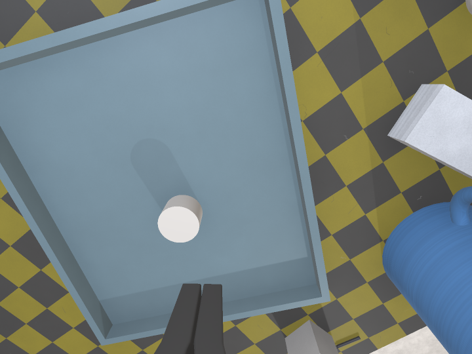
**Question:** If I want the fingers aimed exactly at the drill bit, how do I shift them without going forward?
**Answer:** The horizontal and vertical correction to target the drill bit is 0.122 metres right and 0.159 metres down.

**Question:** How far above or below the gripper's pointing line does the tray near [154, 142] sit in the in-hand camera?
**Answer:** Relative to where the jaws point in the wrist view, the tray is 0.041 metres up.

**Question:** From where the fingers are now, what move reaches point [231, 67]? Give all three directions.
**Answer:** The gripper-frame move from the fingertips to point [231, 67] is 0.009 metres right, 0.090 metres up and 0.103 metres forward.

**Question:** What left-right shift would put the TCP in line with point [141, 48]?
**Answer:** The lateral move that lines the hand up with point [141, 48] is 0.048 metres left.

**Question:** Could you work out the full three-part move from my fingertips to the block near [310, 341]?
**Answer:** The displacement from the fingertips to the block near [310, 341] in the end-effector frame is 0.079 metres right, 0.135 metres down and 0.077 metres forward.

